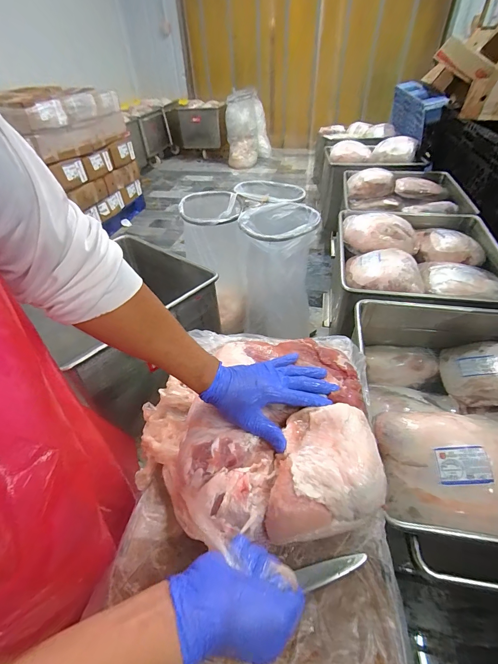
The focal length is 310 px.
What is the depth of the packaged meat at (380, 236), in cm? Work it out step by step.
Edges: (342, 232), (416, 234)
Physical size ≈ 32.2 cm
Size in pixels = √((416 − 342)² + (234 − 232)²) = 74 px
Distance from the camera = focal length × physical size / size in pixels = 310 × 32.2 / 74 = 134.9 cm
